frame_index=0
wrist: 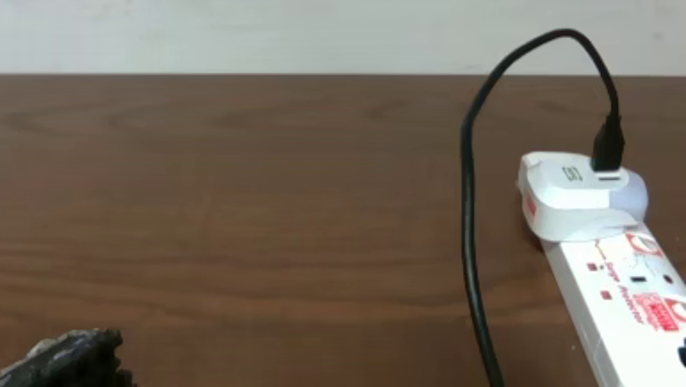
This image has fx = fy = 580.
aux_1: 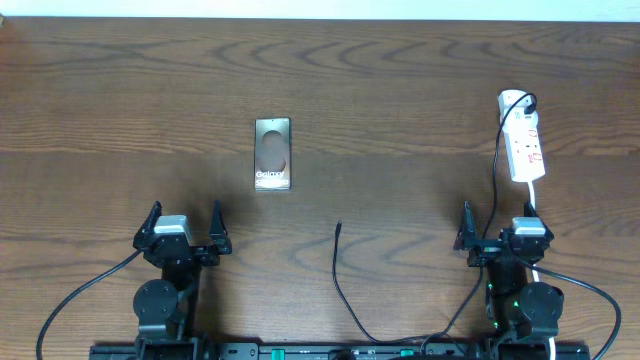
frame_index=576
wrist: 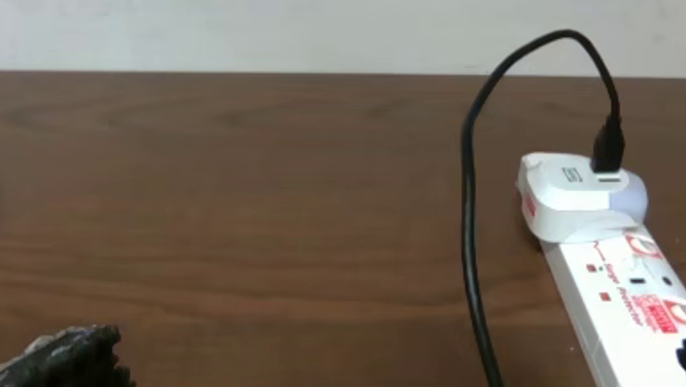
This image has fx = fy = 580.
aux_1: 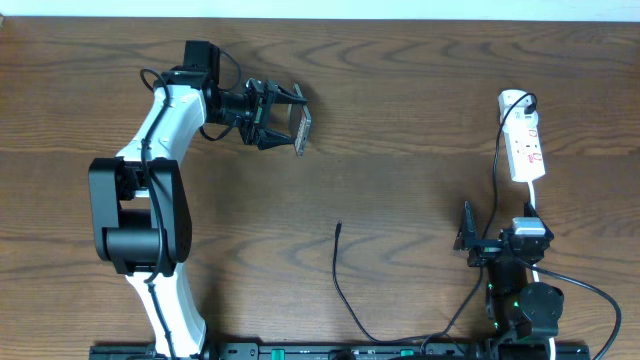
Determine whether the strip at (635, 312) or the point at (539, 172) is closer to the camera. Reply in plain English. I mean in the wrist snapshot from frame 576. The strip at (635, 312), I think.
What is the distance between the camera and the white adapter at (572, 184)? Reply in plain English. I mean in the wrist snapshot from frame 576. Roughly 328 mm from the viewpoint.
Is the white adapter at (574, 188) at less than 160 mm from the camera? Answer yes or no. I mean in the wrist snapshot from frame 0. no
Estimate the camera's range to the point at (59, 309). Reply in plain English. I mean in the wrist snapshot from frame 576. About 343 mm.
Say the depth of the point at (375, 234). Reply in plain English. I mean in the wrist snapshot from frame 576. About 387 mm.
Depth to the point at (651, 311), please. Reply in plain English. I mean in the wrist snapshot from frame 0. The point at (651, 311) sits about 287 mm away.
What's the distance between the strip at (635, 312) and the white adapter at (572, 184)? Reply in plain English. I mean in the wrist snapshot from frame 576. 79 mm
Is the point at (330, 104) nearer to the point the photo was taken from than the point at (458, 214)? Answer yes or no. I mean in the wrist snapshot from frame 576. no
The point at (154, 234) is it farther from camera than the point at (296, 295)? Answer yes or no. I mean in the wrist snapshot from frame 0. yes
